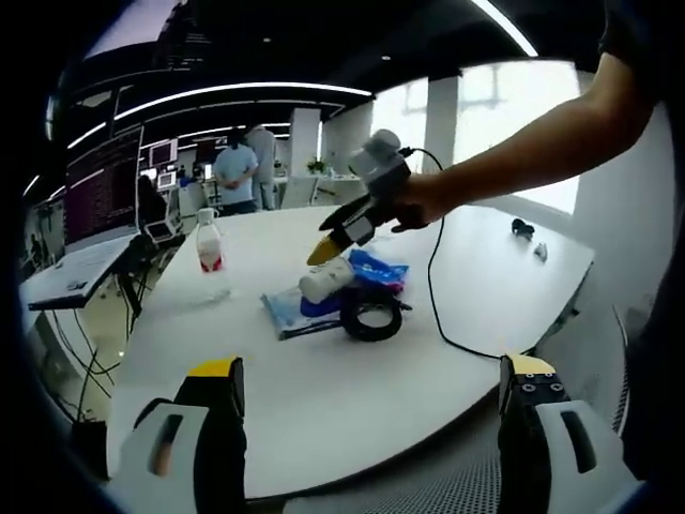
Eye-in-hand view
how far away is the white roll at (325, 281) from the camera in this shot
In cm, please. A rough figure will do. Answer: 37
Report the point-to-point distance between the point at (486, 242) and the white roll at (325, 281). In cm, please. A rough figure will do. Answer: 74
how much behind the point at (425, 421) is the point at (400, 80)
In cm, please. A rough figure will do. Answer: 300
Estimate the extra distance from the camera to the point at (384, 296) compared with the point at (322, 407). In cm, please. A rough figure will do. Answer: 19
